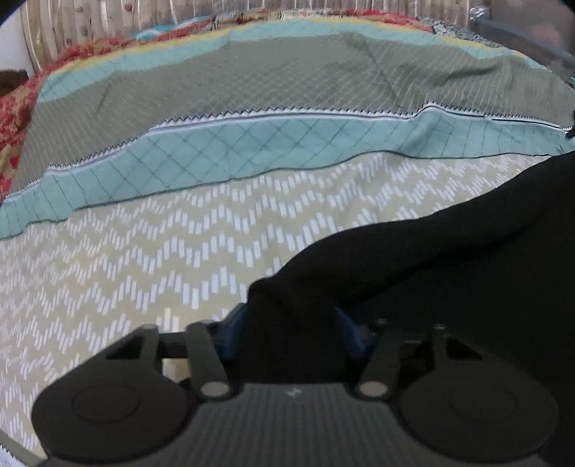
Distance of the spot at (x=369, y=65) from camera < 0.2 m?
no
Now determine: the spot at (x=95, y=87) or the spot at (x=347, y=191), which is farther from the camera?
the spot at (x=95, y=87)
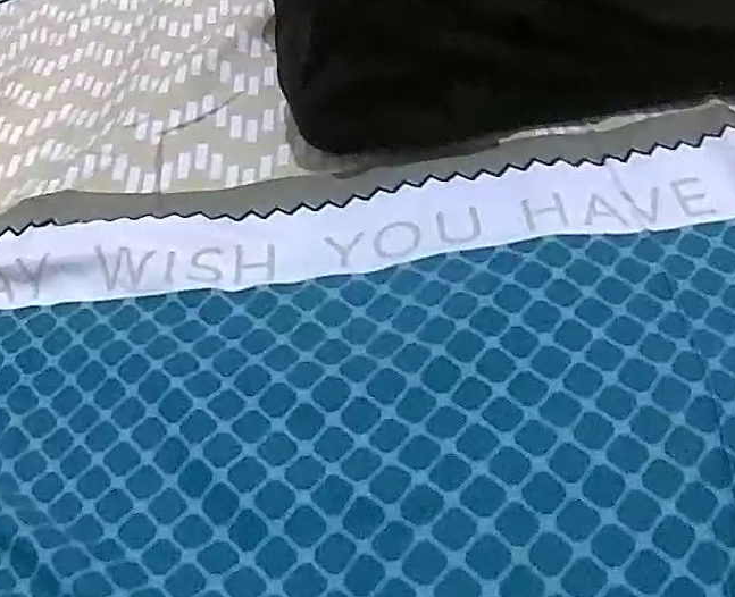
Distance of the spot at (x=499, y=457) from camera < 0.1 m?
no
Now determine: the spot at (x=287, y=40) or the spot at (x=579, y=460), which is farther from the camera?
the spot at (x=287, y=40)
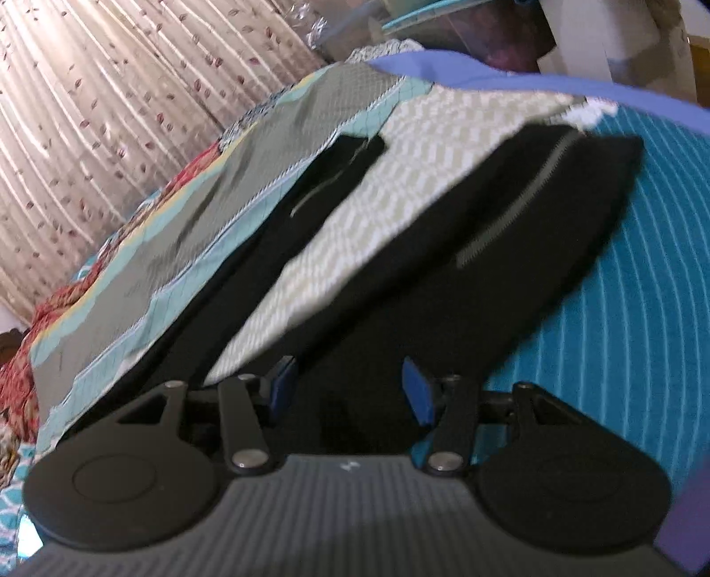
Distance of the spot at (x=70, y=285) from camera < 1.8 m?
yes
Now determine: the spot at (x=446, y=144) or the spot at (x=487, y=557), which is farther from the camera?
the spot at (x=446, y=144)
